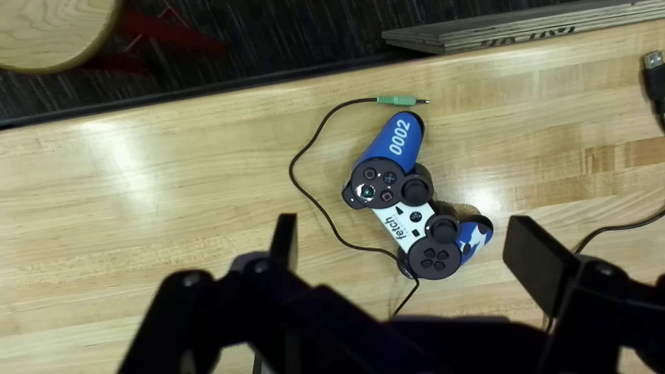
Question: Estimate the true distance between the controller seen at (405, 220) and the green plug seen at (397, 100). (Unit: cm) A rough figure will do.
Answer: ~11 cm

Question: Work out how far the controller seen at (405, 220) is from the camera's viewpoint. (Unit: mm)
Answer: ~334 mm

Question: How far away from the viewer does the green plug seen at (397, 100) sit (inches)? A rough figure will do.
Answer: ~13 in

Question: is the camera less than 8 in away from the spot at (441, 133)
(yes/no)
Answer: no

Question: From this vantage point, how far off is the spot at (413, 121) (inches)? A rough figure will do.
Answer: ~13 in

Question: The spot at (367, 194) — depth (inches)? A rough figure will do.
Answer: ~13 in

